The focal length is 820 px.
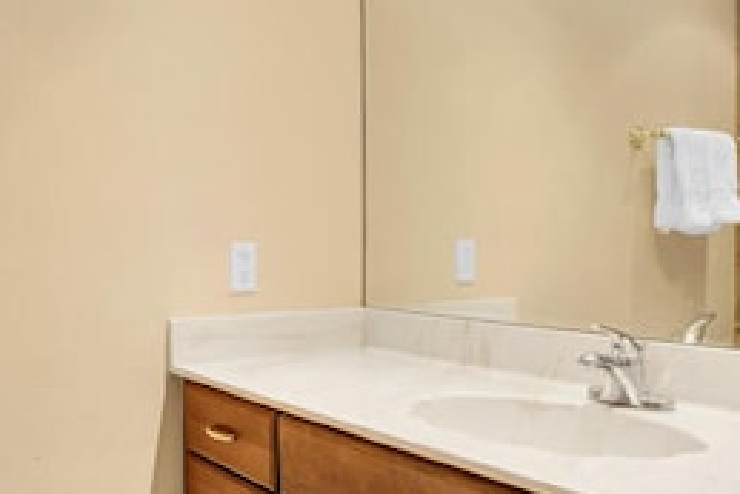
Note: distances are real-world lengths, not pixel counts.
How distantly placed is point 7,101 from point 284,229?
73 centimetres

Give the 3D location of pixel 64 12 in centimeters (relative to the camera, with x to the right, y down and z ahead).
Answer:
(-64, -49, 162)

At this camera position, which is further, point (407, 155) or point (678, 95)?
point (407, 155)

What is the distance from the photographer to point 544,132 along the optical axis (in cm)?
195

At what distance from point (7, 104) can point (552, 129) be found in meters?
1.18

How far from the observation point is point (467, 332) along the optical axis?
6.46 ft

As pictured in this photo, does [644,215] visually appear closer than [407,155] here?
Yes

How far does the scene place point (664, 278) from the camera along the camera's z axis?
1.70 m

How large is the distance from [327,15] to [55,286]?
98 cm

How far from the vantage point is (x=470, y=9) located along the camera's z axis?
6.78ft

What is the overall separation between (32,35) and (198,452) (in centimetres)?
96

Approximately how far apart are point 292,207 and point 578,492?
1.14 meters

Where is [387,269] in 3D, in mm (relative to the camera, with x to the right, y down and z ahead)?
(26, 57, 2137)

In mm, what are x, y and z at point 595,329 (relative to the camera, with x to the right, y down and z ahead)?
(420, 162, 1745)

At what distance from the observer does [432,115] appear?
2106mm

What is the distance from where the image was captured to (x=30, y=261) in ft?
5.18

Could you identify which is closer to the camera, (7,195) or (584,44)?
(7,195)

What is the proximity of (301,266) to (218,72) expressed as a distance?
0.51 metres

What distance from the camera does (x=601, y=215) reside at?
183 cm

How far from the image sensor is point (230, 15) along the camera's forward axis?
188 centimetres

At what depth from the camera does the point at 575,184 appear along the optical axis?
1881 millimetres
